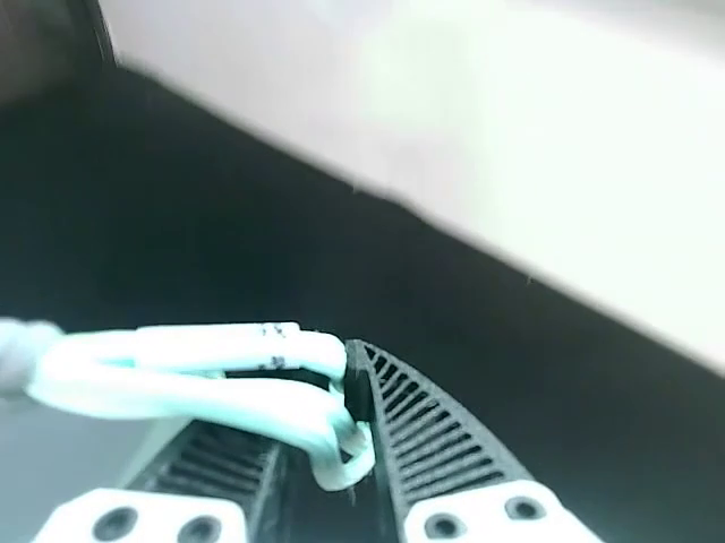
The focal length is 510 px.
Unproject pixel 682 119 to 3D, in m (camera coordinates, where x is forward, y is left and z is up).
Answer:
(0.299, -0.188, 0.085)

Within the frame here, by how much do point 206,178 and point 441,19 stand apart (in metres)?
0.299

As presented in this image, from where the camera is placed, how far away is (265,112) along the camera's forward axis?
53.0 cm

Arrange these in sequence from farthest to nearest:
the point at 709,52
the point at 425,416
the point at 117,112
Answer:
the point at 117,112, the point at 709,52, the point at 425,416

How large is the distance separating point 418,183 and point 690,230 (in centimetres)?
21.5

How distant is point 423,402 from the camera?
0.342ft

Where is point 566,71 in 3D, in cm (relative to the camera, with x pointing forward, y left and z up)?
(32.0, -12.9, 12.0)

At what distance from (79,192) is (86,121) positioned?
12.8 cm

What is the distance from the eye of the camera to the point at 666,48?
0.277m

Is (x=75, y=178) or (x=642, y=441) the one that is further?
(x=75, y=178)

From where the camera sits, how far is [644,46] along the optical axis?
284 millimetres

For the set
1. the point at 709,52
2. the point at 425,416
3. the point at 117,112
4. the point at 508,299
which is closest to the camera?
the point at 425,416

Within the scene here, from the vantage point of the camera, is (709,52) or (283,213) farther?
(283,213)

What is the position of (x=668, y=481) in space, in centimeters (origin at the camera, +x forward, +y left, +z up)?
(33.8, -20.4, -14.2)

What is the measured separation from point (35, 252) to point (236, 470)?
0.474 meters

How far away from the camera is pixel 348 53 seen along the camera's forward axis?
1.355 feet

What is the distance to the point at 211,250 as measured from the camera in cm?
47.6

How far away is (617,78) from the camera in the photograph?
304 mm

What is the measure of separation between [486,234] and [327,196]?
0.538ft

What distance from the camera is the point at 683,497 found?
1.086 feet

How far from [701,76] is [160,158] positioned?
49.4 centimetres

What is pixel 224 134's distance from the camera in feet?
1.927
